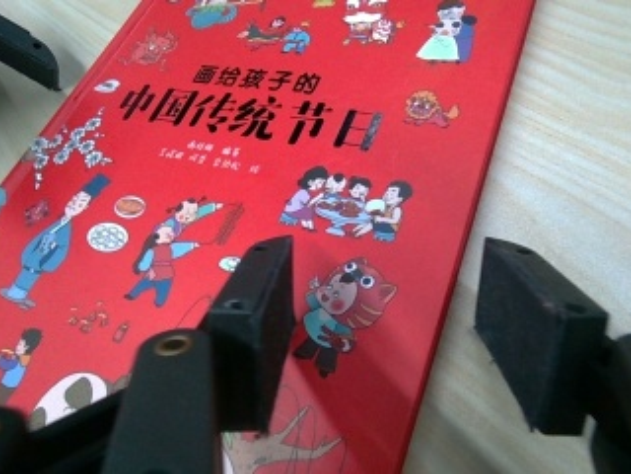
distance from camera to the spot at pixel column 83, row 316:
12.6 cm
farther from viewpoint the red picture book at column 253, row 168 vs the spot at pixel column 162, row 111:
the spot at pixel column 162, row 111
viewer distance to the spot at pixel column 239, row 451:
9.5 cm
more distant: the spot at pixel column 253, row 62 or the spot at pixel column 350, row 204:
the spot at pixel column 253, row 62
the spot at pixel column 192, row 74 depth (from camera):
17.8 cm
